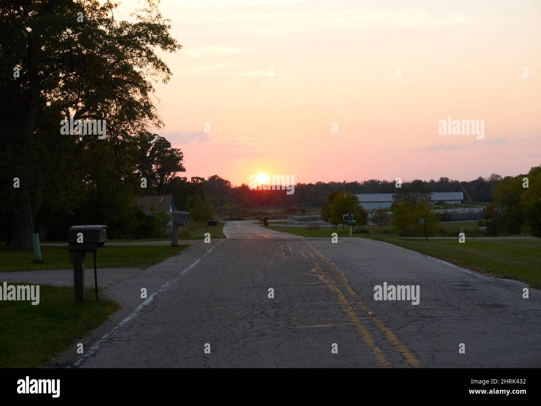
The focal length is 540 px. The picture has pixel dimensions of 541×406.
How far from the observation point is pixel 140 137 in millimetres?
27576

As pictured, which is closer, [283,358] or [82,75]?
[283,358]

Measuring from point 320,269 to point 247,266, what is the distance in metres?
2.74

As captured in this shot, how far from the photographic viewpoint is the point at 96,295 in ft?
37.8

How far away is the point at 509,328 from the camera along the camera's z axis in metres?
8.21

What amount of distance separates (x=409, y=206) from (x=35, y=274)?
52300 mm

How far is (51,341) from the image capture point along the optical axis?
7952 mm

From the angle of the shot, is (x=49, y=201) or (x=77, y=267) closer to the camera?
(x=77, y=267)

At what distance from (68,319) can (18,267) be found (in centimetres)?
1156

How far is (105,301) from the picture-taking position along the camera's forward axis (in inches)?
441

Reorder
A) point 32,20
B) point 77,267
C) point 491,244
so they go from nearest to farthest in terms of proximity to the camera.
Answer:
point 77,267, point 32,20, point 491,244

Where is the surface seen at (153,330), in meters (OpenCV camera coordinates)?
(-1.87, 2.04, 8.67)

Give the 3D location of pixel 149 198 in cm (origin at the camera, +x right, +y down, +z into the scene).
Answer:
(-1668, -55, 7453)

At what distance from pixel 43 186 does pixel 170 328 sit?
18.7m

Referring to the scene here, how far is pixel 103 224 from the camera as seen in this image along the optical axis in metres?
44.1

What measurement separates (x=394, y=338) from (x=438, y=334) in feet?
2.43

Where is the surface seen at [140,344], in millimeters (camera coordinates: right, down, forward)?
(-1858, 2019, 7758)

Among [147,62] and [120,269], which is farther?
[147,62]

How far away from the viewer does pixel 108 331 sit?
876 cm

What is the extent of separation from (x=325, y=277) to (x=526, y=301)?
5.42 metres

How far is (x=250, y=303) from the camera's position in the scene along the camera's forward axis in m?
11.0

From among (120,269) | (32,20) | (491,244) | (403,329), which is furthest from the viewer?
(491,244)

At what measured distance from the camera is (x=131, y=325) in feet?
29.8
